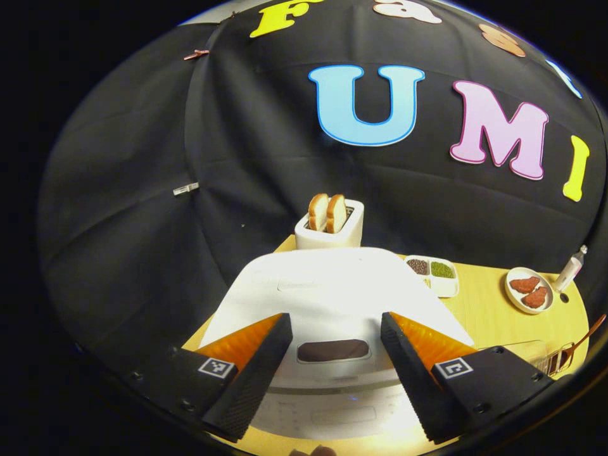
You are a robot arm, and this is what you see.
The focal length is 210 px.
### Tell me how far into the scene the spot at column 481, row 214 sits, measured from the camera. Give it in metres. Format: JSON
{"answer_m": 0.429}

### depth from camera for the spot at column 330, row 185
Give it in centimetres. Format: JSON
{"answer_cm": 60.9}

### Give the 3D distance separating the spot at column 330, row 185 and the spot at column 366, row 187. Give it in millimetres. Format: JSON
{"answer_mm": 110}

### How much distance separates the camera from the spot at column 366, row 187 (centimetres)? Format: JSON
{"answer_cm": 56.5}

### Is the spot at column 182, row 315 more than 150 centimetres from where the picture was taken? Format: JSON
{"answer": false}

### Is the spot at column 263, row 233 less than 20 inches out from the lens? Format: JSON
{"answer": false}

